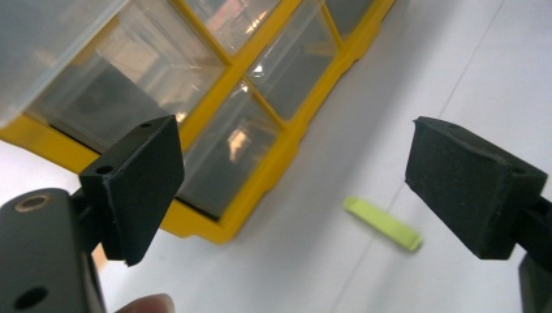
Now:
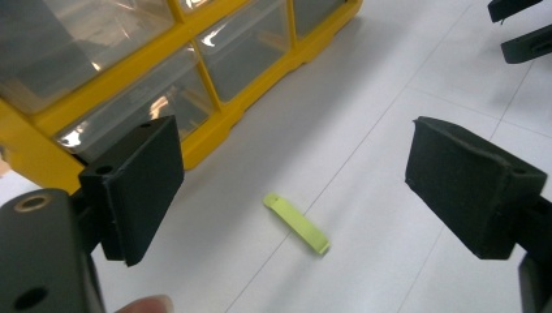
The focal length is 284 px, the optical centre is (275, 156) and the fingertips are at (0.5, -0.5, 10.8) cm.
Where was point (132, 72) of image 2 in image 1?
[203, 117]
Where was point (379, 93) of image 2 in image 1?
[446, 64]
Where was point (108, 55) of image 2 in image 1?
[184, 109]
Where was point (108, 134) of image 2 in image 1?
[199, 172]
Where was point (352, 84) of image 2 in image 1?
[412, 64]
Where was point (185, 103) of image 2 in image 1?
[255, 131]
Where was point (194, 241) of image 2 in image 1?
[286, 254]
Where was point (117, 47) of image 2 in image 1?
[190, 100]
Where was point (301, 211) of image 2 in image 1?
[383, 209]
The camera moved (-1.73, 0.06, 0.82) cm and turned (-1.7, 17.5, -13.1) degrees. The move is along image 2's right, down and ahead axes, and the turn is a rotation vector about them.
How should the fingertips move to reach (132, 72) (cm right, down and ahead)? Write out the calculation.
Match in image 1: (203, 117)
Lens distortion: small, but the point shifts too little to triangulate reliably
Depth ≈ 19.5 cm
Right of the camera ≈ -10.0 cm
Down from the camera ≈ -5.8 cm
Offset = (right, down, depth) - fingertips = (-10.0, -5.8, 19.5) - (0.5, -0.5, 10.8) = (-10.5, -5.3, 8.7) cm
Between the fingers? no
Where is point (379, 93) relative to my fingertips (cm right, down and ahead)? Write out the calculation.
Match in image 1: (446, 64)
Lens distortion: small, but the point shifts too little to triangulate reliably
Depth ≈ 30.6 cm
Right of the camera = (x - centre x) * depth / focal length = (379 - 275) * 30.6 / 284 = 11.2 cm
Down from the camera = (y - centre y) * depth / focal length = (93 - 156) * 30.6 / 284 = -6.8 cm
Offset = (right, down, depth) - fingertips = (11.2, -6.8, 30.6) - (0.5, -0.5, 10.8) = (10.7, -6.3, 19.8) cm
Between the fingers? no
